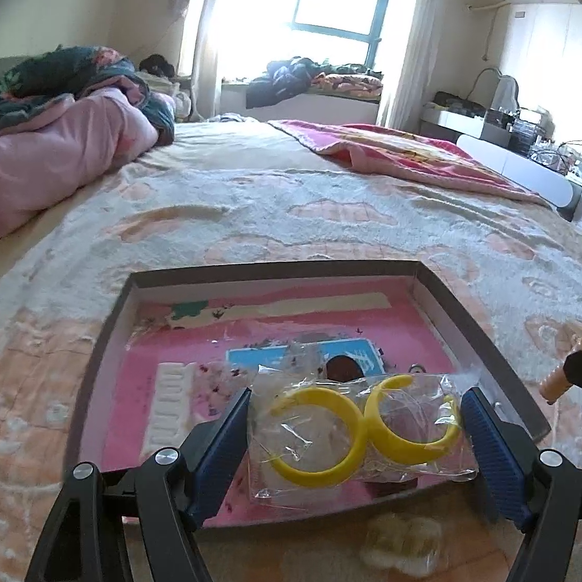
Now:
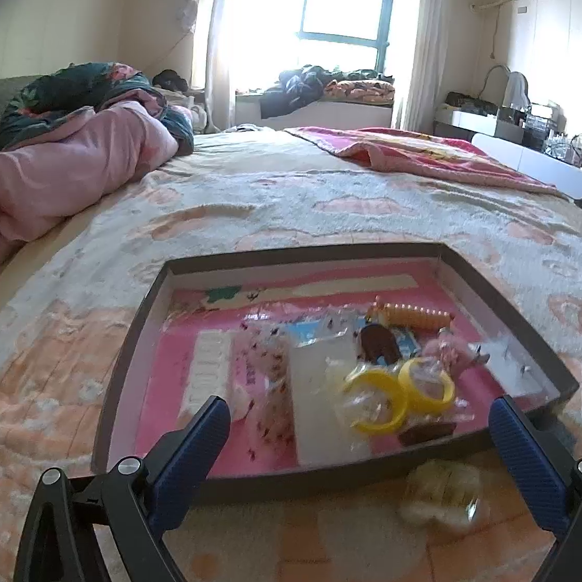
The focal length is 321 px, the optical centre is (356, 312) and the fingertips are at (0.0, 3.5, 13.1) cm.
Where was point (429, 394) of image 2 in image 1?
[395, 432]
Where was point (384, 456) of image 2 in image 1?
[349, 508]
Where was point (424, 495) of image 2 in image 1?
[384, 544]
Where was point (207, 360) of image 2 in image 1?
[170, 386]
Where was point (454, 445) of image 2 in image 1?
[417, 496]
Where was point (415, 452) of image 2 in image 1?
[378, 504]
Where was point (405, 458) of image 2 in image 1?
[368, 508]
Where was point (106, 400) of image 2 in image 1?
[72, 424]
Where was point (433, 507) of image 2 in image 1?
[393, 555]
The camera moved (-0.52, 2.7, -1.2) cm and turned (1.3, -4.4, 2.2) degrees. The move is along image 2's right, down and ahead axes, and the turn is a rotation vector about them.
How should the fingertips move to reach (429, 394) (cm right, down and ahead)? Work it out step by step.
Same point in image 1: (395, 432)
Lens distortion: too large to triangulate
Depth ≈ 17.6 cm
Right of the camera ≈ 4.2 cm
Down from the camera ≈ 4.7 cm
Offset = (right, down, depth) - fingertips = (4.2, 4.7, 17.6) - (0.0, 3.5, 13.1) = (4.2, 1.2, 4.5) cm
If I closed now, would that point be between the fingertips? no
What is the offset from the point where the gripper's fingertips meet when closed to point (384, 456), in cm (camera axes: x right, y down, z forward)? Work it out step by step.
Same point in image 1: (349, 508)
Lens distortion: too large to triangulate
Depth ≈ 13.6 cm
Right of the camera ≈ 1.2 cm
Down from the camera ≈ 6.6 cm
Offset = (right, down, depth) - fingertips = (1.2, 6.6, 13.6) - (0.0, 3.5, 13.1) = (1.2, 3.1, 0.5) cm
If I closed now, would that point be between the fingertips? no
